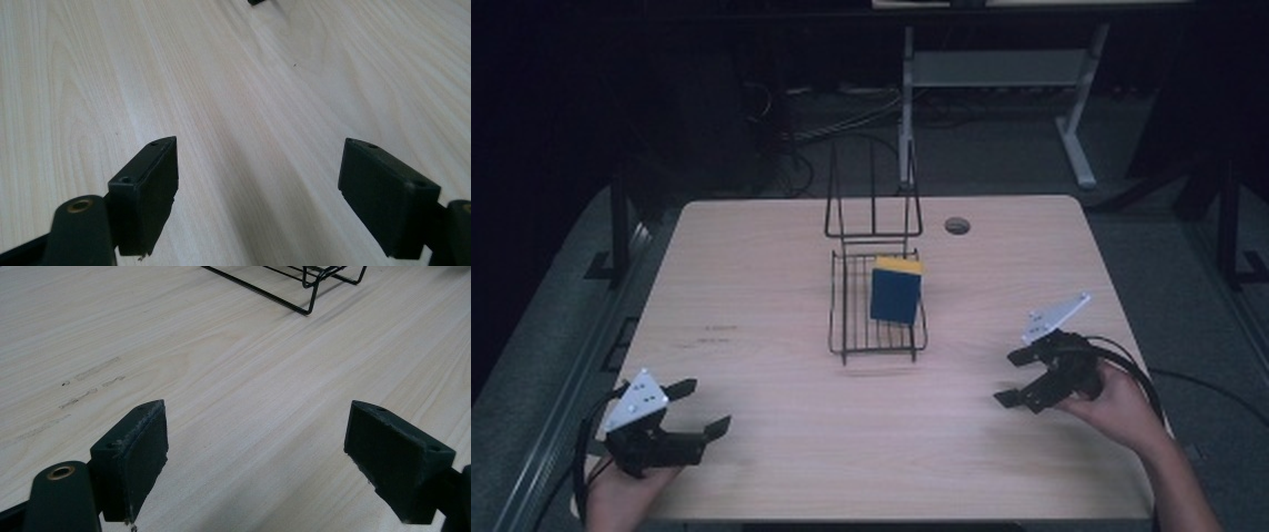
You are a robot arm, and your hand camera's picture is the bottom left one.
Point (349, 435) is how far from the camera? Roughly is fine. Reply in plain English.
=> The image puts point (349, 435) at a depth of 95 mm.
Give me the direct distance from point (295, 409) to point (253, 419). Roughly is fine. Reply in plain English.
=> The estimated distance from point (253, 419) to point (295, 409) is 34 mm.
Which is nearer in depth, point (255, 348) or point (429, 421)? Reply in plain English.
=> Of point (255, 348) and point (429, 421), the camera is closer to point (429, 421).
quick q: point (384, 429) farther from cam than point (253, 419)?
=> no
